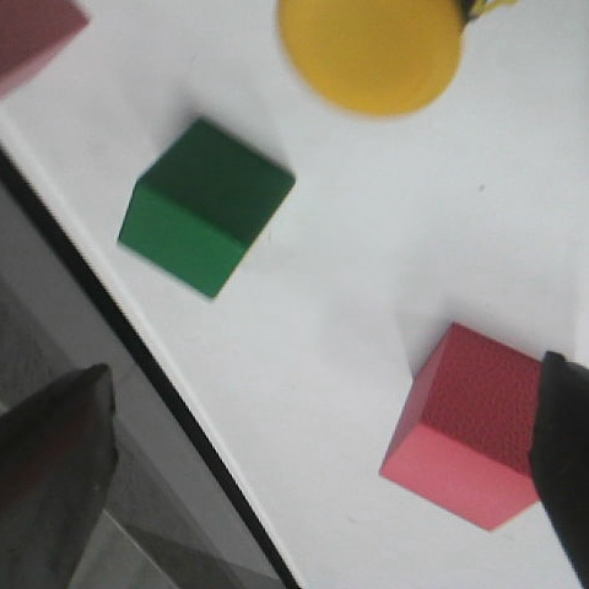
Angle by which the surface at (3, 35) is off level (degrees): 88
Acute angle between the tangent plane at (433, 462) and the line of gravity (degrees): 86
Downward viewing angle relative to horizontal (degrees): 35
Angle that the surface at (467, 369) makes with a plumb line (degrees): 1
